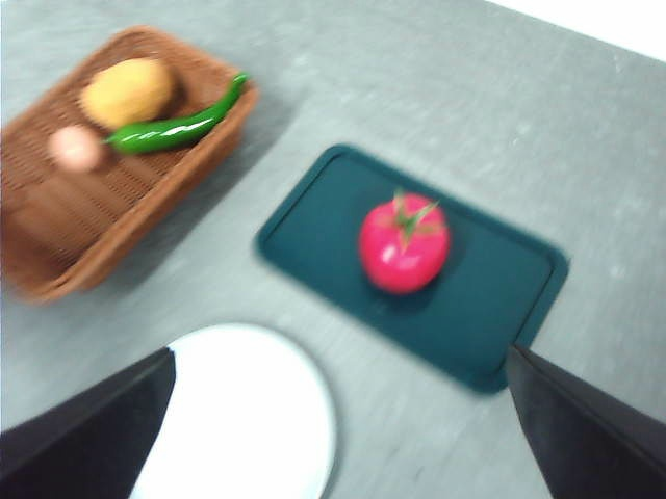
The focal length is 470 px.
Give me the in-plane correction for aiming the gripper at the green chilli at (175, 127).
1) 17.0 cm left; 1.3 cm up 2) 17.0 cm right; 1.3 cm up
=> 1
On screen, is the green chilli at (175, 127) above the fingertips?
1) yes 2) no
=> 1
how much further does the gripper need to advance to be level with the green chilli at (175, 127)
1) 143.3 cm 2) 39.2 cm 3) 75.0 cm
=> 2
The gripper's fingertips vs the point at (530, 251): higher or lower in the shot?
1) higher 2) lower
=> 2
